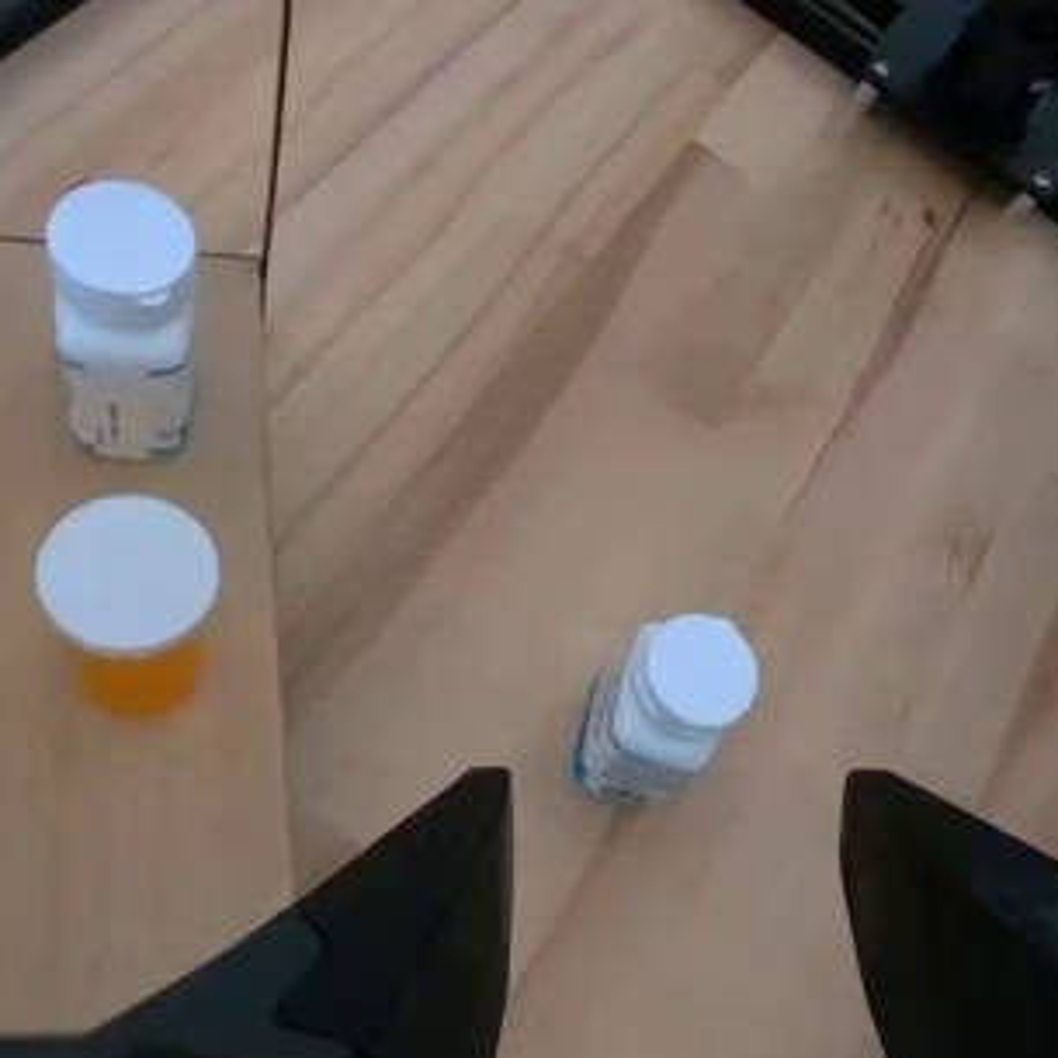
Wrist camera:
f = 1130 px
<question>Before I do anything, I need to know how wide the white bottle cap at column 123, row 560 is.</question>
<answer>4.4 cm.</answer>
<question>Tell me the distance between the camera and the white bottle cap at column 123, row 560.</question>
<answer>29.3 cm.</answer>
